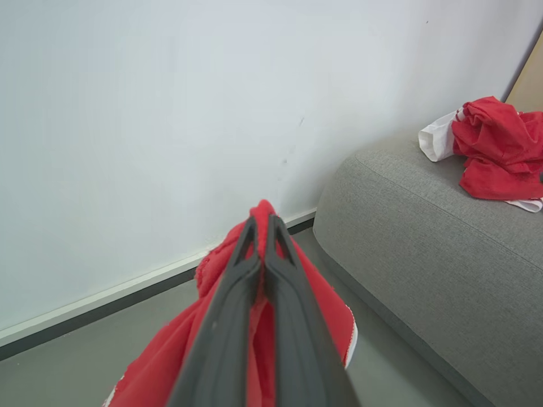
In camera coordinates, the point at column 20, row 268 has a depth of 38.5 cm.
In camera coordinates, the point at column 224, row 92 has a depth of 45.2 cm.
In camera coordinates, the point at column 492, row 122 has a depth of 39.4 cm.
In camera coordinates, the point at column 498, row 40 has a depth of 92.3 cm.
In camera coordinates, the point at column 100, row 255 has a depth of 45.9 cm.
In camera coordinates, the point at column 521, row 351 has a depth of 35.5 cm.
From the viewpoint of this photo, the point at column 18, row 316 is 41.6 cm away.
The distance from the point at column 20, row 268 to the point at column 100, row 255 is 11.2 cm.
